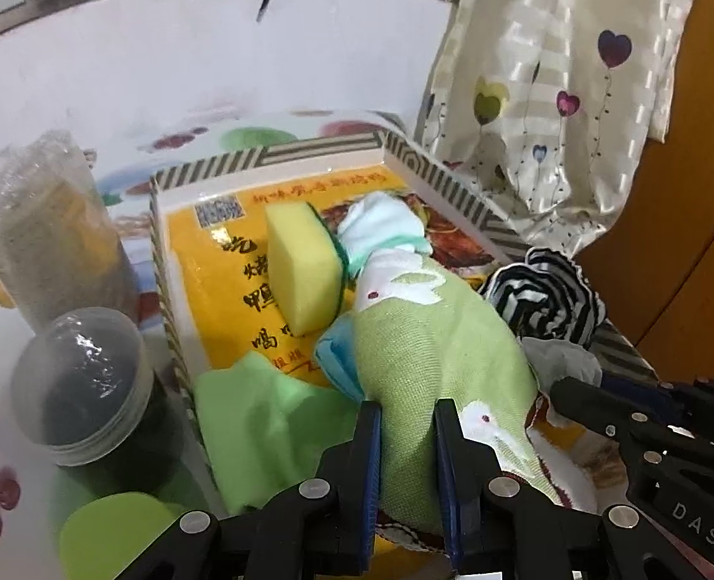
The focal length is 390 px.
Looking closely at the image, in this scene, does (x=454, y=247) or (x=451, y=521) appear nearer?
(x=451, y=521)

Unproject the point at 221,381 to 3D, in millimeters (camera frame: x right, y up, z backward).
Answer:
(-57, -37, -152)

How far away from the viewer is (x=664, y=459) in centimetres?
8.9

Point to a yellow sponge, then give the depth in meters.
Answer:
(304, 268), 0.182 meters

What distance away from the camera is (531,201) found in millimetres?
648

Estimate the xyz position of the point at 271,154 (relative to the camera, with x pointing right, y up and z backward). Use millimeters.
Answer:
(-78, 119, -327)

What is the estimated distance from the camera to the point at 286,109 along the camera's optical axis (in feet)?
1.703

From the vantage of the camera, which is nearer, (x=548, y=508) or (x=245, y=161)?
(x=548, y=508)

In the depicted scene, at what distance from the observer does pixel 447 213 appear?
31.7 centimetres

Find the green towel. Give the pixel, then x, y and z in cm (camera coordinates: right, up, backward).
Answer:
(443,363), at (2.9, -2.5, -13.0)

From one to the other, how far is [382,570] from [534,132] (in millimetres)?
662

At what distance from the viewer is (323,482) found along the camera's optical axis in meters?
0.080

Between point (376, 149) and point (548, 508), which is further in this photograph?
point (376, 149)

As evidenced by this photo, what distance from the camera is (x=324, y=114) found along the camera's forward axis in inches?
19.20

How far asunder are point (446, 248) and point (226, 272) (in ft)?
0.520

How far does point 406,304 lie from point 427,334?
1.4 cm

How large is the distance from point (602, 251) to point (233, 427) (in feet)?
3.195

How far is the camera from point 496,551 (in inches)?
2.36

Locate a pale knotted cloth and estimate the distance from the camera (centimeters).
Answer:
(386, 236), 23.0 centimeters

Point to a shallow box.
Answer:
(329, 163)

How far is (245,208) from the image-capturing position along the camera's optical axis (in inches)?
11.92
